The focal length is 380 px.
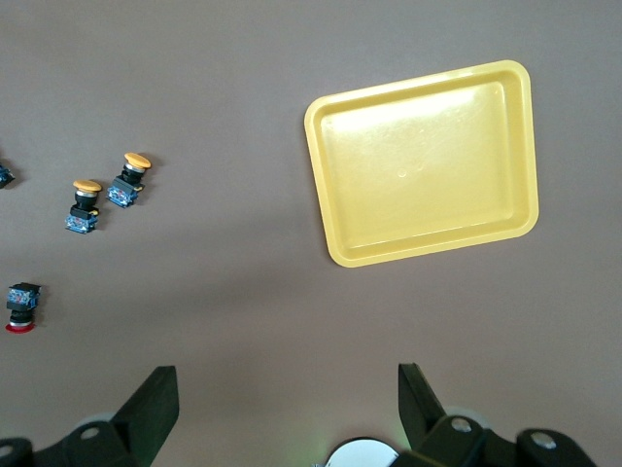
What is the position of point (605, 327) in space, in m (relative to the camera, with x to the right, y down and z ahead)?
(0.510, 0.161, 0.649)

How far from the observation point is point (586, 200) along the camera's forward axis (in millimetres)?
602

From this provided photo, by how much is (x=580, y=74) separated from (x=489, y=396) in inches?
21.84

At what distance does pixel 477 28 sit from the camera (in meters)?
0.55

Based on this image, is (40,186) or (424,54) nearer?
(424,54)

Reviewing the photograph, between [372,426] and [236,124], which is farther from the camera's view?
[372,426]

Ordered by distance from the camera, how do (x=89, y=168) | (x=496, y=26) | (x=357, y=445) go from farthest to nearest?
(x=357, y=445)
(x=89, y=168)
(x=496, y=26)

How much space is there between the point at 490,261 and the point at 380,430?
0.37m

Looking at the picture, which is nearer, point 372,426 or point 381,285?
point 381,285

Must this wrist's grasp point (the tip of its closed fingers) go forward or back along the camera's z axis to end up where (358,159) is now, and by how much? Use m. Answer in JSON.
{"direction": "forward", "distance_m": 0.427}

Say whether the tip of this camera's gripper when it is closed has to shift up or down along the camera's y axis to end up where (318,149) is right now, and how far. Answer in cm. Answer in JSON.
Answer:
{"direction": "up", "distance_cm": 18.8}

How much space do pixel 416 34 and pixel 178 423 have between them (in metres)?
0.78

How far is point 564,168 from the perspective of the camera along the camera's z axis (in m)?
0.59

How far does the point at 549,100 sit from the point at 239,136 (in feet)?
1.57

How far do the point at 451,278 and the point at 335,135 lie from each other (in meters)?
0.30

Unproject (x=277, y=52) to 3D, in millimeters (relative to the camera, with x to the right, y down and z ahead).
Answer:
(-53, -273, 558)

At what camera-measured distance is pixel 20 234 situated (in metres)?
0.62

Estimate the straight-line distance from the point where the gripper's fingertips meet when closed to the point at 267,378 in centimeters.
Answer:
55.4

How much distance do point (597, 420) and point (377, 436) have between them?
40.5cm

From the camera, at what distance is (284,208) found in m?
0.61

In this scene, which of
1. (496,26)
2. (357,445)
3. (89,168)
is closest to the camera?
(496,26)

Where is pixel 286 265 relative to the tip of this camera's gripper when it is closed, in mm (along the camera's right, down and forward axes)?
(-34, -10, 466)

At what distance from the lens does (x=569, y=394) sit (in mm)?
677

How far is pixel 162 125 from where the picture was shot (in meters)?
0.58

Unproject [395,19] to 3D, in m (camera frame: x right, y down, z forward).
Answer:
(0.120, -0.315, 0.547)

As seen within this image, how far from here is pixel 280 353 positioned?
0.67 m

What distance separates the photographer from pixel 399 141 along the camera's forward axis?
1.918 feet
